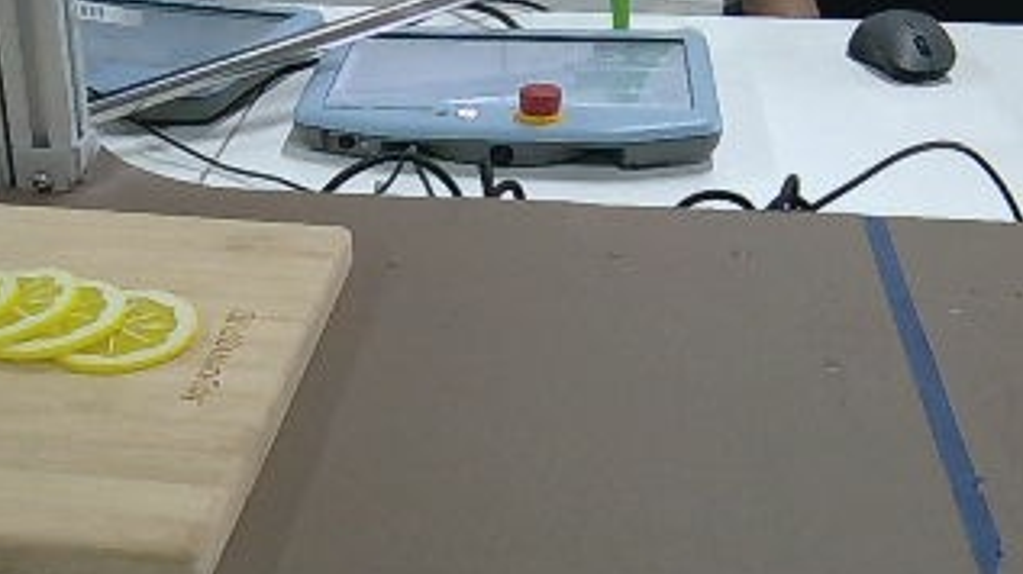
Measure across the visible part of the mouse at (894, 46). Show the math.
Real size ≈ 8.1 cm
Edges: (850, 46), (953, 46)
Size in pixels = 953 - 850 = 103 px
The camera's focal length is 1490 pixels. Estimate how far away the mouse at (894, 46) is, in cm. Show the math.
Depth = focal length * real size / size in pixels = 1490 * 8.1 / 103 = 117.2 cm
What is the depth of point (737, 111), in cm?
111.6
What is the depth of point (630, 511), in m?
0.484
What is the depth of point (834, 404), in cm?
54.5
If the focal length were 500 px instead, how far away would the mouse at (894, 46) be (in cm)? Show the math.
Depth = focal length * real size / size in pixels = 500 * 8.1 / 103 = 39.3 cm
